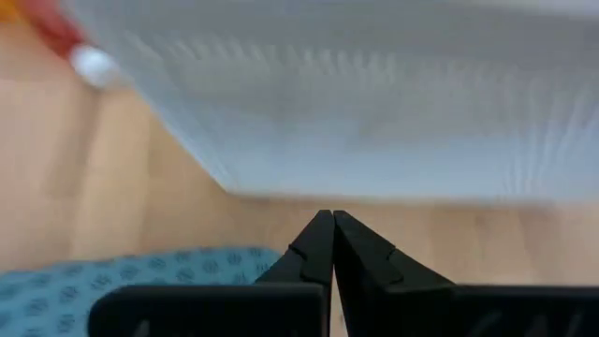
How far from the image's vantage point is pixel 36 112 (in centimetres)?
25.2

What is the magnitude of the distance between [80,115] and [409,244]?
0.984 feet

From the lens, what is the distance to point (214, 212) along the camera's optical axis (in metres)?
0.245

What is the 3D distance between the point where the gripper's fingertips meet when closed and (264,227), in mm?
145

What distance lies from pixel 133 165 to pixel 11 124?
10.5 cm

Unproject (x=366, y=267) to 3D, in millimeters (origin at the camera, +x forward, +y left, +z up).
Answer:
(64, -14, -21)

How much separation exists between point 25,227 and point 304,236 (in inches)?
10.01

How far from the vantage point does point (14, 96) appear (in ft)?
0.830

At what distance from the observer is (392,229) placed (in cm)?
25.6

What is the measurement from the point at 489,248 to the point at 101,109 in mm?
358

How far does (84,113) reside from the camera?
25.7 cm

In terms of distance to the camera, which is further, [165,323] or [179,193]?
[179,193]

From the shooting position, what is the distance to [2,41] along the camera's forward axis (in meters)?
0.266

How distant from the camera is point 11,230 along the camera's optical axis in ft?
0.731

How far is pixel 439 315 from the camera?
0.036 meters

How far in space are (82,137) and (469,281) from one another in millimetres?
344

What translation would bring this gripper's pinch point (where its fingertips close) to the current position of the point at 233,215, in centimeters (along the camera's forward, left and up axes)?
(13.6, 6.5, -1.9)

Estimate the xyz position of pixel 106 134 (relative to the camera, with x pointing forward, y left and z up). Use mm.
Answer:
(253, 165, 30)

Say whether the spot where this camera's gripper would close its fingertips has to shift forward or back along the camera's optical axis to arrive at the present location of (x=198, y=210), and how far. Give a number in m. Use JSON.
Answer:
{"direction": "forward", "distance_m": 0.135}

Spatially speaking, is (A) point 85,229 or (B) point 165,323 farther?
(A) point 85,229

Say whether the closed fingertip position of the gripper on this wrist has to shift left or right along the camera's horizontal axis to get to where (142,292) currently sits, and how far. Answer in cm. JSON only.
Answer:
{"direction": "left", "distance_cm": 2.9}

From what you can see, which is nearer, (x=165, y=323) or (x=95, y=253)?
(x=165, y=323)

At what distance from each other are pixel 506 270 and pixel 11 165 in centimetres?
41.7

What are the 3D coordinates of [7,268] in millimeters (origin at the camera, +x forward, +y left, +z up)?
(216, 211, -71)

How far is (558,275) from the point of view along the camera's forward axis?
26.2 cm
